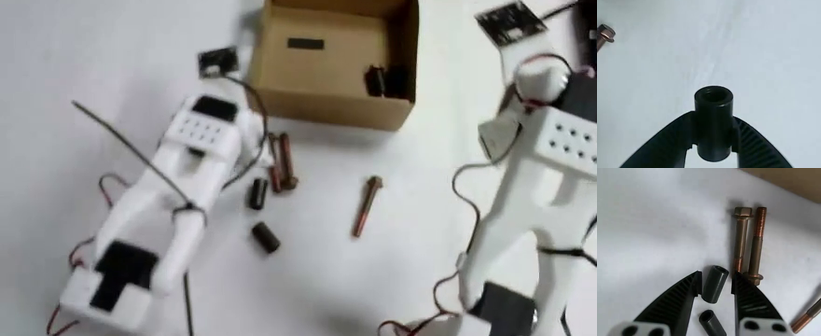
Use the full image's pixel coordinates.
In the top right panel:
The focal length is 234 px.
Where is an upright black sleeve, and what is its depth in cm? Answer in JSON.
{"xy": [713, 111], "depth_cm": 11.3}
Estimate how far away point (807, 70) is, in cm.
27.1
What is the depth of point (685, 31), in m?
0.240
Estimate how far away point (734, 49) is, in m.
0.252
